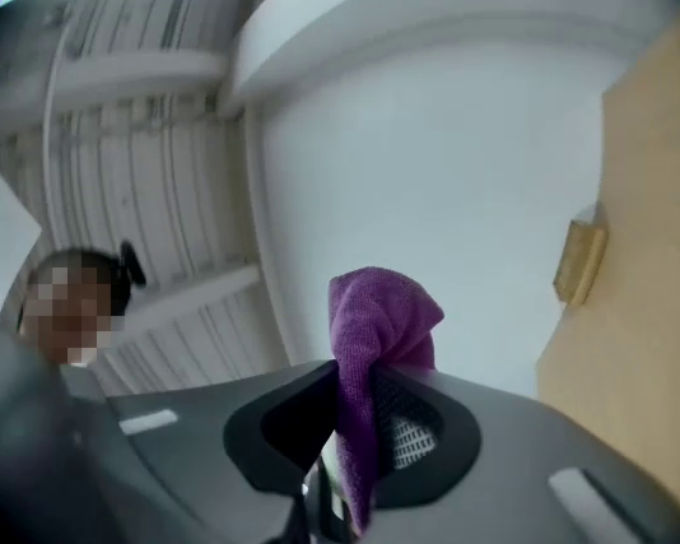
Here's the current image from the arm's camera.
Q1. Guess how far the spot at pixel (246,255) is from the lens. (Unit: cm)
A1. 164.1 cm.

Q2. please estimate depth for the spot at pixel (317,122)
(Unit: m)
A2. 0.802 m.

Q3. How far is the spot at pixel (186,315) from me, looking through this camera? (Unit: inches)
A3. 55.6 in.

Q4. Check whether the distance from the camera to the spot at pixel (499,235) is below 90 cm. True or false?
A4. True.

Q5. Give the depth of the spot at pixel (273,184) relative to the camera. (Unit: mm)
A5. 1211 mm.

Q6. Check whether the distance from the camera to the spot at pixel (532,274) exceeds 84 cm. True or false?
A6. False.

